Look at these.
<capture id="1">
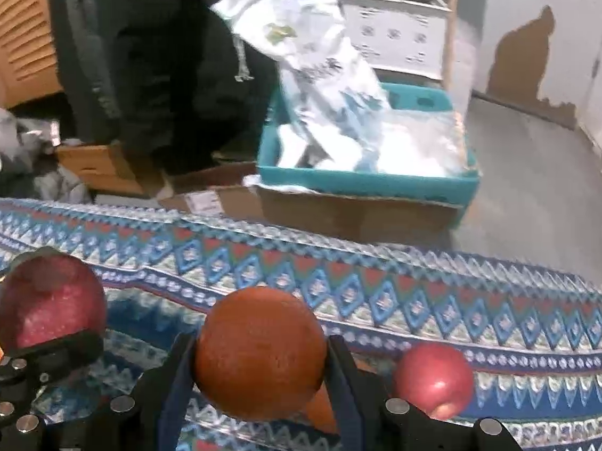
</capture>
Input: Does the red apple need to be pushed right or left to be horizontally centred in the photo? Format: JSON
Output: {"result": "left"}
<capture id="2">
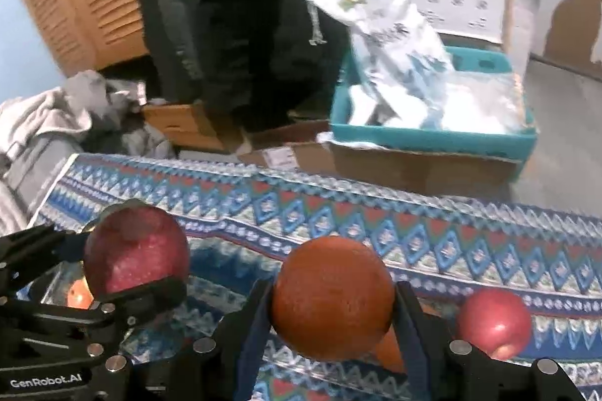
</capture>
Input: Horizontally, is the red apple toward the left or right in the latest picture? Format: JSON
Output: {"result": "right"}
